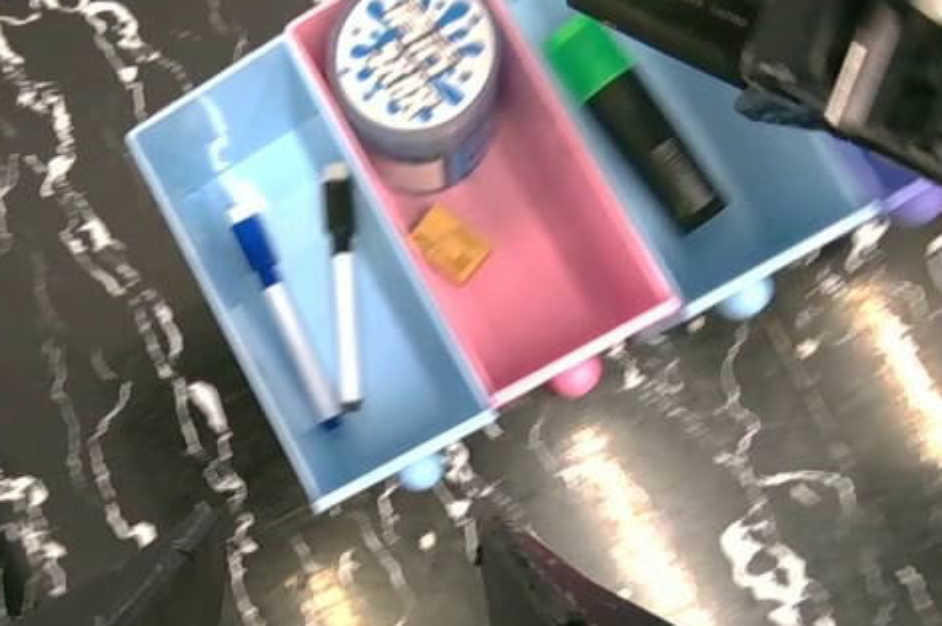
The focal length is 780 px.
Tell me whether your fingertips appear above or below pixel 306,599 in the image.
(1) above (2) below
(1)
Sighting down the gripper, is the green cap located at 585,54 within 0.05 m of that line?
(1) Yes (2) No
(2)
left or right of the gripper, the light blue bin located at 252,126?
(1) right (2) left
(2)
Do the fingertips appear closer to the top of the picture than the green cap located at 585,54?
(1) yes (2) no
(2)
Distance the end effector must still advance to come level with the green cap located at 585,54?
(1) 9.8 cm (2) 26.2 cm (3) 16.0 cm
(2)
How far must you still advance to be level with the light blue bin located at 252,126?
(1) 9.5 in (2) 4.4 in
(1)
